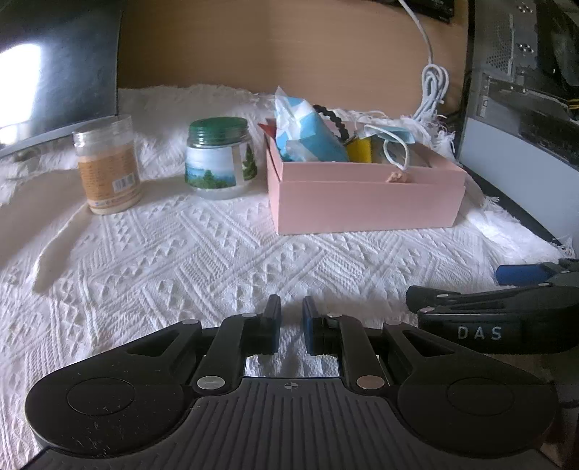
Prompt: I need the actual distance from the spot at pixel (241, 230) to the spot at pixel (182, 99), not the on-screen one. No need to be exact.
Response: 277 mm

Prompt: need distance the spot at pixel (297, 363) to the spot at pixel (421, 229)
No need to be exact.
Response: 193 mm

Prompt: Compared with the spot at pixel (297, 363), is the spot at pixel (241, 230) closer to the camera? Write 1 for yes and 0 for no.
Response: 0

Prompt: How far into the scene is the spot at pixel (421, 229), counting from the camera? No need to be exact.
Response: 256 mm

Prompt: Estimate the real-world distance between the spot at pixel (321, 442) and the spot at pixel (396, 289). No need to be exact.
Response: 162 mm

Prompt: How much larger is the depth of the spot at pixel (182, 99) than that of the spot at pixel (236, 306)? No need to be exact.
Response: 195 mm

